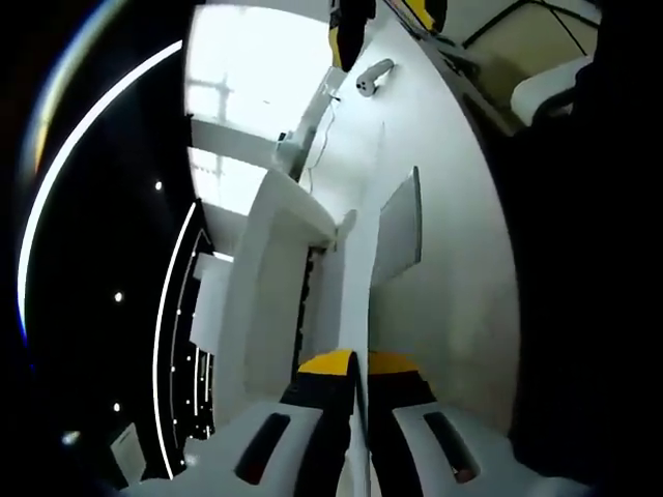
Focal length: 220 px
Question: The point at column 167, row 227 and the point at column 206, row 202: which is further from the camera?
1. the point at column 167, row 227
2. the point at column 206, row 202
Answer: 2. the point at column 206, row 202

Question: Let me know the depth of the point at column 220, row 238.
1. 5.32 m
2. 9.08 m
Answer: 1. 5.32 m

Question: I'd like the distance from the camera to the point at column 306, row 106.
1. 1.36 m
2. 2.10 m
3. 0.88 m
Answer: 2. 2.10 m

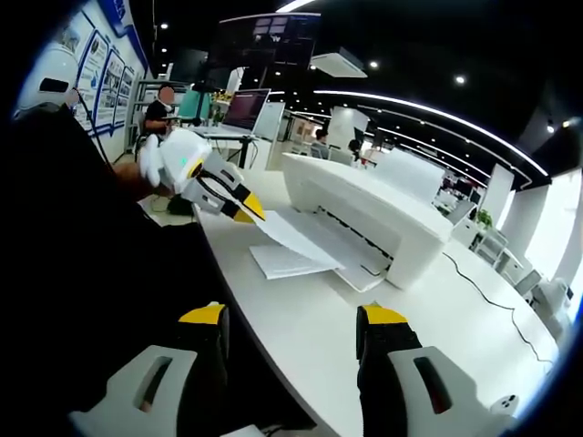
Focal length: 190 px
Question: The point at column 231, row 177 and the point at column 410, row 341: which is further from the camera?
1. the point at column 231, row 177
2. the point at column 410, row 341
Answer: 1. the point at column 231, row 177

Question: Let me know the depth of the point at column 424, row 99.
1. 5.95 m
2. 1.29 m
3. 2.77 m
4. 12.76 m
Answer: 3. 2.77 m

Question: I'd like the distance from the camera to the point at column 348, row 264.
1. 0.22 m
2. 0.32 m
Answer: 2. 0.32 m

